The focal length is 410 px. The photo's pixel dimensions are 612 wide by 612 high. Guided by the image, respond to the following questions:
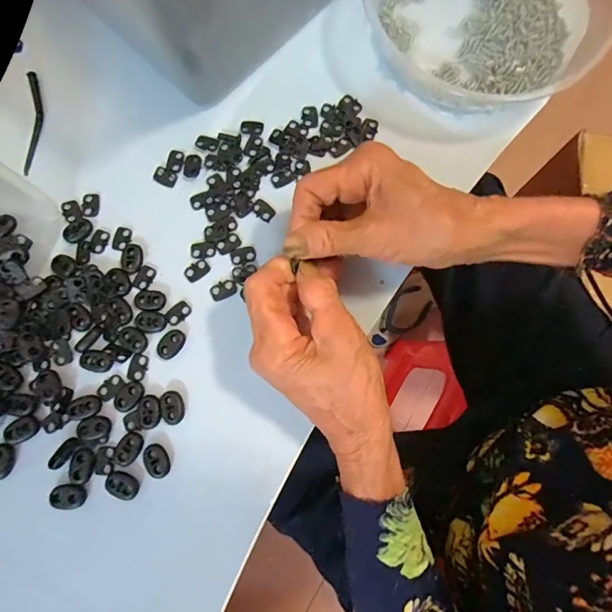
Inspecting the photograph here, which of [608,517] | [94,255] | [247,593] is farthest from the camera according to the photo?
[247,593]

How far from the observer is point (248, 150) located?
0.324m

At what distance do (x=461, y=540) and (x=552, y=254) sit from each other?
228 millimetres

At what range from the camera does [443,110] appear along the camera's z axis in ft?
1.074

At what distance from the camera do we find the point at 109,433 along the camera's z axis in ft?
0.911

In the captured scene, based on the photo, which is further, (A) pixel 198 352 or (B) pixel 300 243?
(A) pixel 198 352

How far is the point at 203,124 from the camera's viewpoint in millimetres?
326

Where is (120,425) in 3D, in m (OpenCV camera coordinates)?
(-0.124, 0.080, 0.280)

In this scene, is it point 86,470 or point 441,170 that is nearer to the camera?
point 86,470

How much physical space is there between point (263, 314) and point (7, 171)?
243 millimetres

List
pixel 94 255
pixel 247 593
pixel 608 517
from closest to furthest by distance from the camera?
pixel 608 517 → pixel 94 255 → pixel 247 593

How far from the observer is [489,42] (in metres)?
0.330

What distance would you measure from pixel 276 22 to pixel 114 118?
0.149 m

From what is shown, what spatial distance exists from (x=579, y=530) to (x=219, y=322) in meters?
0.255

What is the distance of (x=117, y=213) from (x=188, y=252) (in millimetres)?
64

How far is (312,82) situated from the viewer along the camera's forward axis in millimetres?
332

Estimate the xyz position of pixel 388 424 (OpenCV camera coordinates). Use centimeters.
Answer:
(4.8, 6.9, 24.3)

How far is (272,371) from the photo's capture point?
234 millimetres

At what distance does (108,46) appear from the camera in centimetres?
32.6

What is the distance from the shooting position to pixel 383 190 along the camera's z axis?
23.8cm

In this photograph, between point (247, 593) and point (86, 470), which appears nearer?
point (86, 470)

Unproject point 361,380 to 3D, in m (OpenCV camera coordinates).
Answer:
(0.032, 0.042, 0.234)

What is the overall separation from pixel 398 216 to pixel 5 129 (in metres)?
0.316
